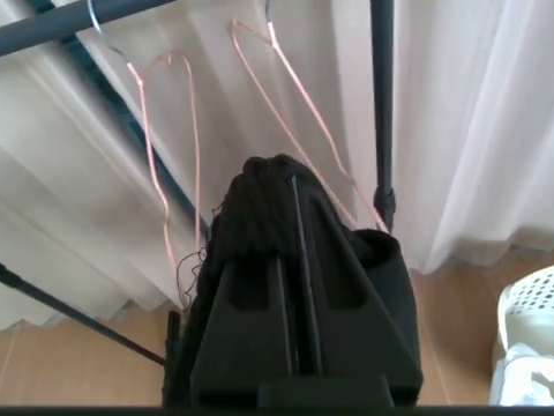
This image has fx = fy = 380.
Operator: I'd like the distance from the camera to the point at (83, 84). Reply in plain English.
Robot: The point at (83, 84) sits 23.9 in from the camera.
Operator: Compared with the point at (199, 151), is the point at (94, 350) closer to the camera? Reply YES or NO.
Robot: NO
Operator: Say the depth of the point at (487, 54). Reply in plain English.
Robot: The distance between the camera and the point at (487, 54) comes out to 24.0 in.
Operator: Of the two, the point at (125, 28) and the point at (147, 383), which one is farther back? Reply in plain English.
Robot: Measured from the camera, the farther of the point at (125, 28) and the point at (147, 383) is the point at (147, 383).
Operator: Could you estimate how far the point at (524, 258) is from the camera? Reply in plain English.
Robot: The distance between the lens and the point at (524, 258) is 51.5 in.
